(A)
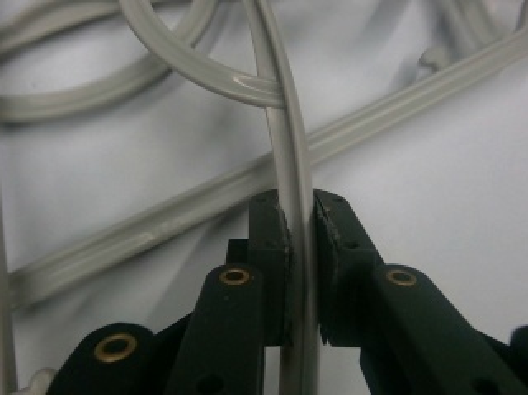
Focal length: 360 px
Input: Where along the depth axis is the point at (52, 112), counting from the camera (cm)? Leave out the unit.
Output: 11.7
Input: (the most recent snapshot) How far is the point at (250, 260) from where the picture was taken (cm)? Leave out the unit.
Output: 7.5
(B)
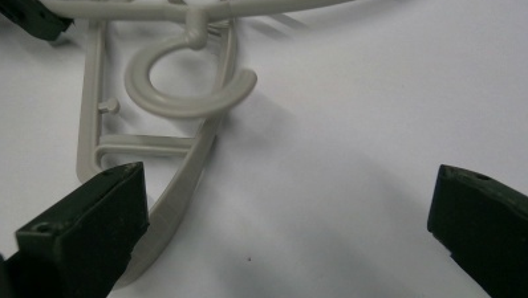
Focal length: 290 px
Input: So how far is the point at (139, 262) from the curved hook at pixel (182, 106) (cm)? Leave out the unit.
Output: 7.8
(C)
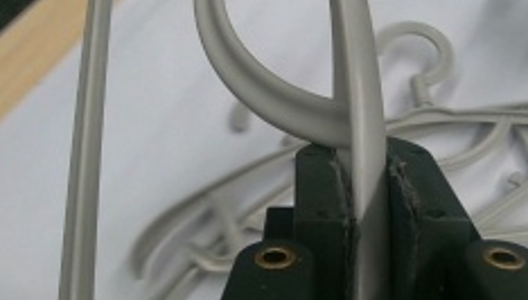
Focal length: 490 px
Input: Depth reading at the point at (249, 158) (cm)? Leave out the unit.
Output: 37.5
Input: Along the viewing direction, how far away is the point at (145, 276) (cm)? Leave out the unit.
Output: 34.0
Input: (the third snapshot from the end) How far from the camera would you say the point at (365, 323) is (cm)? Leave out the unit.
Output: 6.9
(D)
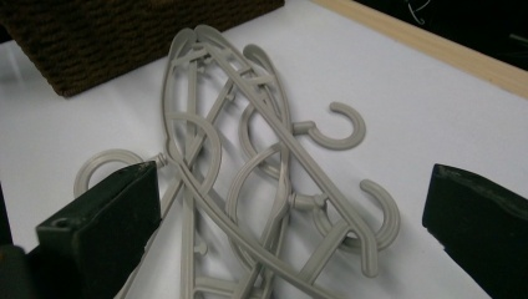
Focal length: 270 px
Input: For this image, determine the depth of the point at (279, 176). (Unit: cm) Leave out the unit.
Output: 25.5
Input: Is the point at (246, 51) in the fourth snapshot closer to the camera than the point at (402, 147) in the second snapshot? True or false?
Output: False
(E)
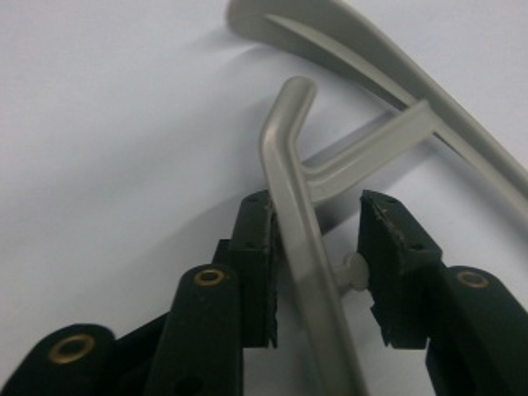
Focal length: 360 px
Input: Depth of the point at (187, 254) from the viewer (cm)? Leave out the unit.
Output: 11.8
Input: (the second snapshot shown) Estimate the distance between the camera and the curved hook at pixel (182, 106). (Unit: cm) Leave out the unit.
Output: 15.2
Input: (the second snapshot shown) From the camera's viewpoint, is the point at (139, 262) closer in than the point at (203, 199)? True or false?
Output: True
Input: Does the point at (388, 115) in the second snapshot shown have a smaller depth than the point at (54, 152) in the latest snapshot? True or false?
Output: False
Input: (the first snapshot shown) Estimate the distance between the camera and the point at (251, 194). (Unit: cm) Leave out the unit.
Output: 10.2
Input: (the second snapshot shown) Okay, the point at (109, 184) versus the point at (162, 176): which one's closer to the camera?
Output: point at (109, 184)
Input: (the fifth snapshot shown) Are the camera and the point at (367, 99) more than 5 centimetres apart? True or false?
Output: True
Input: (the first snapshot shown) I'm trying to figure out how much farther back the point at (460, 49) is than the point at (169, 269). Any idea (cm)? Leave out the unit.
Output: 3.7
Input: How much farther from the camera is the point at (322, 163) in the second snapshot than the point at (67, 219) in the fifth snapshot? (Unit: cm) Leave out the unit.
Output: 2.4
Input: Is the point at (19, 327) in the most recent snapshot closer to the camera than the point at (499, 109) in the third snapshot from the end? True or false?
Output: True
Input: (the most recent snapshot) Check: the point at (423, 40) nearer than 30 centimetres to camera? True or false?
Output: True
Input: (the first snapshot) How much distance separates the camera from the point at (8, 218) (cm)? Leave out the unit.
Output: 12.2
